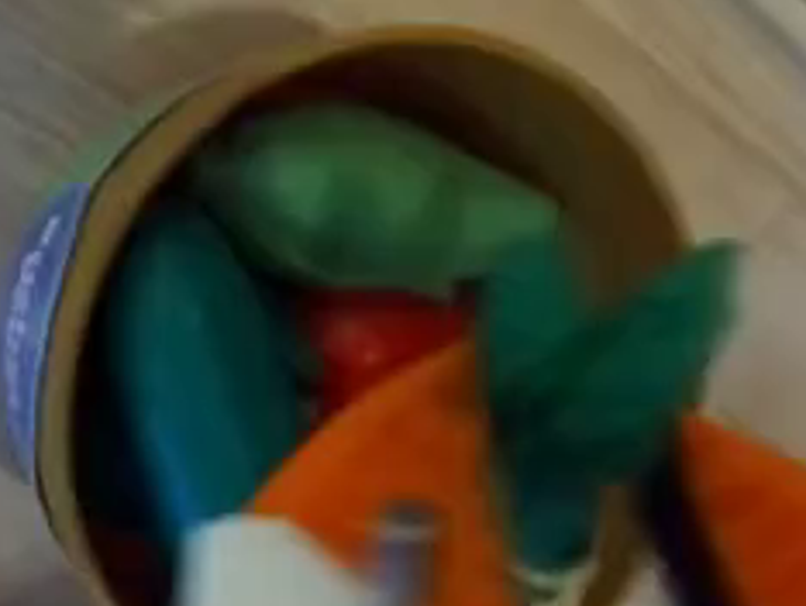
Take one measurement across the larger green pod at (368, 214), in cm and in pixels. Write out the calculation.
True size ~ 3.5 cm
Opposite edges: (337, 288), (409, 120)
Size in pixels = sqrt((409 - 337)**2 + (288 - 120)**2) = 183 px
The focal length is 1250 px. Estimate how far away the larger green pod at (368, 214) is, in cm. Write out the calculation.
Depth = focal length * true size / size in pixels = 1250 * 3.5 / 183 = 23.9 cm
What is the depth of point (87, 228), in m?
0.209
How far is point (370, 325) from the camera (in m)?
0.270
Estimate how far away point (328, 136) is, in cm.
23.4
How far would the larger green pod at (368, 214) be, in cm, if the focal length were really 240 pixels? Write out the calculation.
Depth = focal length * true size / size in pixels = 240 * 3.5 / 183 = 4.6 cm
